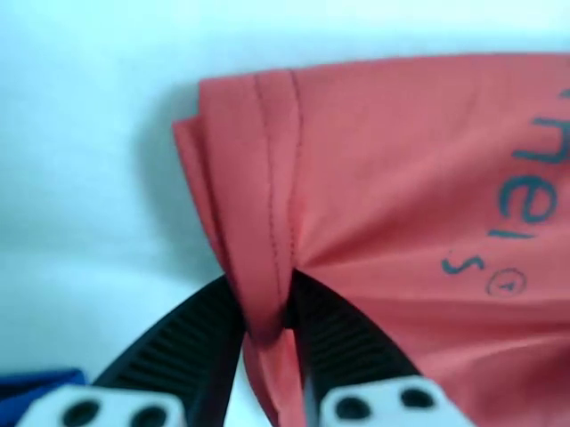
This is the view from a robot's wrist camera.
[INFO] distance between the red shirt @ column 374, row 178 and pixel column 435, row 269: 4.4 centimetres.
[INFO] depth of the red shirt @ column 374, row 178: 11.9 centimetres.
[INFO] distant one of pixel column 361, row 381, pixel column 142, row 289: Pixel column 142, row 289.
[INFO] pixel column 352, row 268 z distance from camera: 13.4 centimetres.
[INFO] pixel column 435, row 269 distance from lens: 13.9 centimetres.
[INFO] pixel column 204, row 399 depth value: 8.1 centimetres.
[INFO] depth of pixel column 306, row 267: 12.9 centimetres.
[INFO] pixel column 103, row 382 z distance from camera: 8.0 centimetres.
